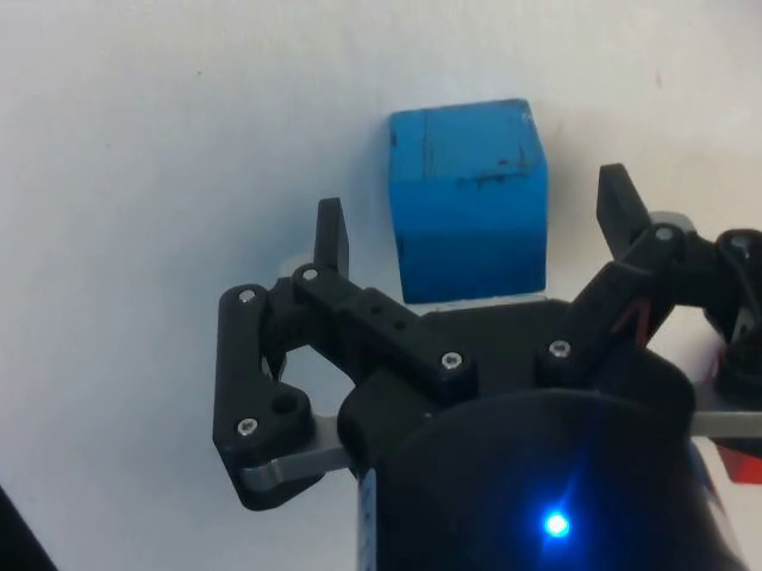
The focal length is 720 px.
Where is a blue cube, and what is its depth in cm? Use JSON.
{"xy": [467, 169], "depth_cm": 22.4}
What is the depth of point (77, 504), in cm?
41.2
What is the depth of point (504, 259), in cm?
23.8
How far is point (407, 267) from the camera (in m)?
0.242
